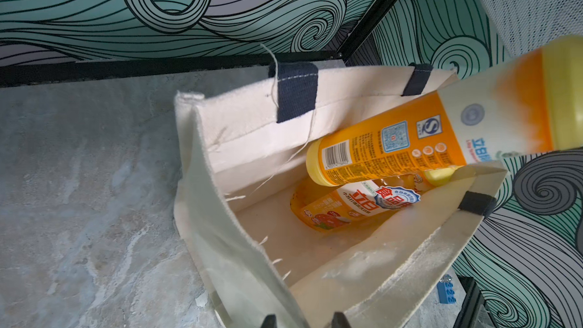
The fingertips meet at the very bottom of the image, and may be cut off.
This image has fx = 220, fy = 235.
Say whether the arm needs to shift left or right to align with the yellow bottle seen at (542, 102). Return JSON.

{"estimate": "right"}

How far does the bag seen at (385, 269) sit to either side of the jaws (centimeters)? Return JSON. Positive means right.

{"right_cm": 6.8}

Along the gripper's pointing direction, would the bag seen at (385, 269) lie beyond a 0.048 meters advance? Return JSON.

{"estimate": true}

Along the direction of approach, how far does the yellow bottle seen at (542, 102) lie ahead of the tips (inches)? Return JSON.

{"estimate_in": 2.3}

